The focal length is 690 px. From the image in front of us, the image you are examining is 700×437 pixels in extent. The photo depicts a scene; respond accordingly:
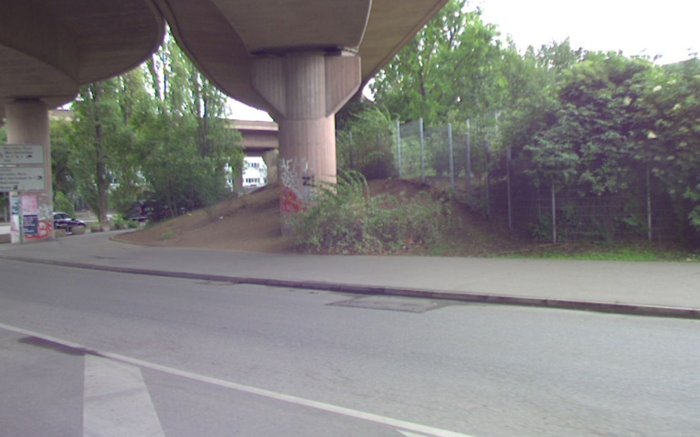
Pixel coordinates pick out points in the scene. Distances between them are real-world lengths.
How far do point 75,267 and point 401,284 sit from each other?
12138 millimetres

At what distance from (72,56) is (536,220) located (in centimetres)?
2319

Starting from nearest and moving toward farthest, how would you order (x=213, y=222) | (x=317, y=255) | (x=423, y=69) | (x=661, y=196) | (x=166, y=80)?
(x=661, y=196)
(x=317, y=255)
(x=213, y=222)
(x=423, y=69)
(x=166, y=80)

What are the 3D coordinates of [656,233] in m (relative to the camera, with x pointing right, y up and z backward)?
(6.86, -0.31, -15.18)

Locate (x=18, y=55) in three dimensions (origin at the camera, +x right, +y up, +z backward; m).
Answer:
(-10.95, 5.22, -22.84)

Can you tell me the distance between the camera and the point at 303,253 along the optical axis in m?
19.5

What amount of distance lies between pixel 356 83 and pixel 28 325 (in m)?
15.6

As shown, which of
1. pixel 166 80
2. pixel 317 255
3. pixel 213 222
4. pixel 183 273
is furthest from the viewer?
pixel 166 80

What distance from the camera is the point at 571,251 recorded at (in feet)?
51.8

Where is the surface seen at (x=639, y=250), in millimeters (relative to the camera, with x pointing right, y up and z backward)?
(6363, -684, -14887)

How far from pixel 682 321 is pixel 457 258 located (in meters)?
8.06

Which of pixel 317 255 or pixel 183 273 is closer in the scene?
pixel 183 273

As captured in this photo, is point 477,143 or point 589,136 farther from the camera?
point 477,143

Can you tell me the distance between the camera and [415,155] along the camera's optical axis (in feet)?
90.0

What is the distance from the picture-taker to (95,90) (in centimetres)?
5757

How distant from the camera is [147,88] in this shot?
233 feet

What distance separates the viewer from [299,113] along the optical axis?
75.3 ft

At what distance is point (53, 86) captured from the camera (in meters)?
31.6

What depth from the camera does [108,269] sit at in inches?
737

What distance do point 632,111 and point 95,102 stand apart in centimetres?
5062

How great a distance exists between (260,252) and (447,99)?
34.0m

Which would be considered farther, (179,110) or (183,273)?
(179,110)

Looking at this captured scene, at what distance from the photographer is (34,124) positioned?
116ft
